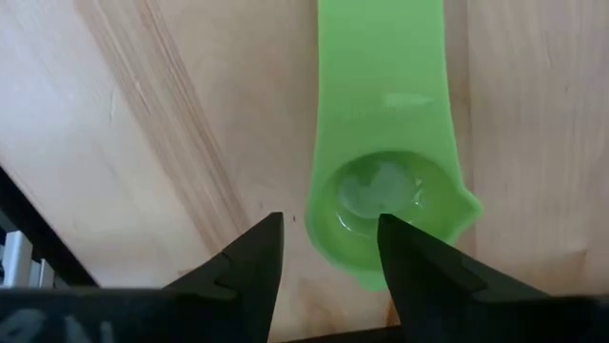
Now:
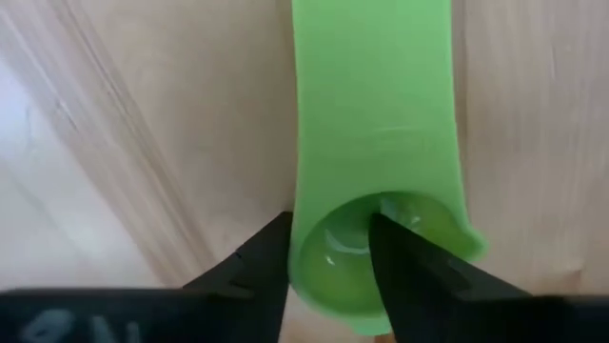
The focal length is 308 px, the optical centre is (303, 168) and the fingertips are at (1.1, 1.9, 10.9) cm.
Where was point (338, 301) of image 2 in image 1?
[347, 257]
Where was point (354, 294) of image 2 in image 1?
[360, 254]
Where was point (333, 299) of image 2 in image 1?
[344, 255]
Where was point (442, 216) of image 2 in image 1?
[440, 179]
